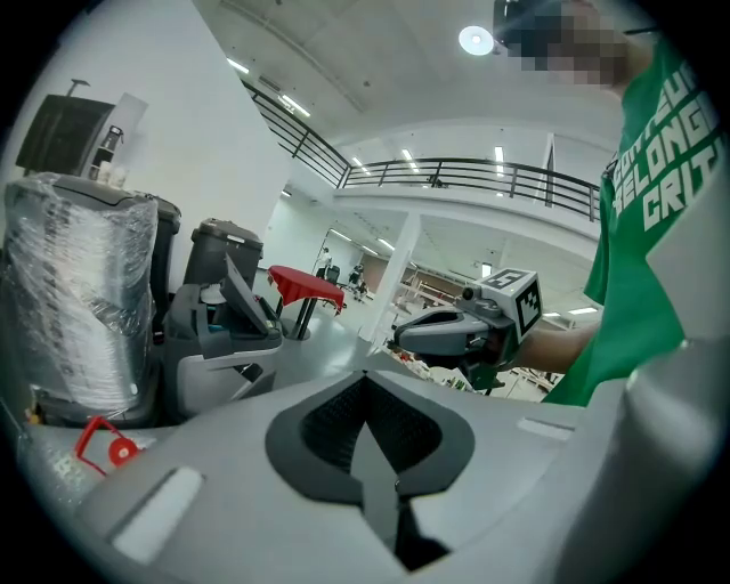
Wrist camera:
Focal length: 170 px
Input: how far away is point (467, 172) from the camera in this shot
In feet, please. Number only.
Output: 8.2
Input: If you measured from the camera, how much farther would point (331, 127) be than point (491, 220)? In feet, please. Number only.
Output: 7.6
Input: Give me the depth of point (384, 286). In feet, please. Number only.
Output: 8.5
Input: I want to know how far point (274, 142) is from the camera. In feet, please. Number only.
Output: 4.8
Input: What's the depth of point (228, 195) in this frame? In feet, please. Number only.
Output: 4.6
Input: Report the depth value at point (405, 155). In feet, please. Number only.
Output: 15.4
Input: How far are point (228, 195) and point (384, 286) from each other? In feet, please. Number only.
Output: 7.5
